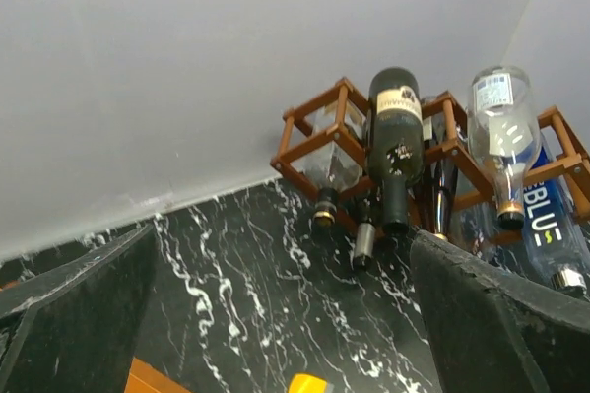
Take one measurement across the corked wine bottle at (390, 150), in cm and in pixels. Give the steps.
Physical size: about 6.5 cm
Edge pixels: (369, 150), (422, 150)
Size in pixels = 422 - 369 = 53 px
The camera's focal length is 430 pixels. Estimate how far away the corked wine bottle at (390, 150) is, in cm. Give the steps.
Distance from the camera = focal length * physical size / size in pixels = 430 * 6.5 / 53 = 52.7 cm
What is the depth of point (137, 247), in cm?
13.0
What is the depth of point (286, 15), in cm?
64.1
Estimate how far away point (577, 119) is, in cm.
81.0
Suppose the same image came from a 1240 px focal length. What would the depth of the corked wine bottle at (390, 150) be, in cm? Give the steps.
Distance from the camera = focal length * physical size / size in pixels = 1240 * 6.5 / 53 = 152.1 cm
